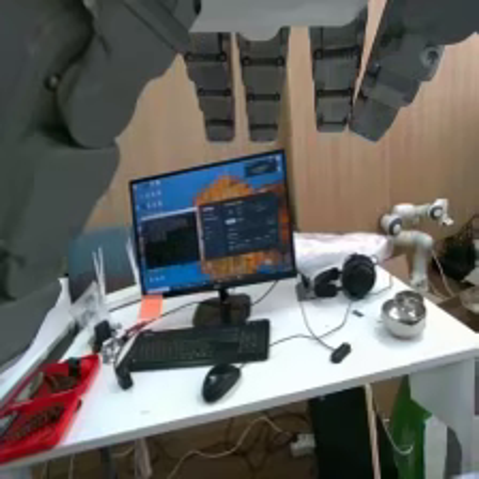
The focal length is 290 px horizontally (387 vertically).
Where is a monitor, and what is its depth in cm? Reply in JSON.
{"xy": [225, 225], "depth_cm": 99.5}
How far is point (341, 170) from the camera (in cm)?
246.4
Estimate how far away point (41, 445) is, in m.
0.64
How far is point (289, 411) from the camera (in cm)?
163.7
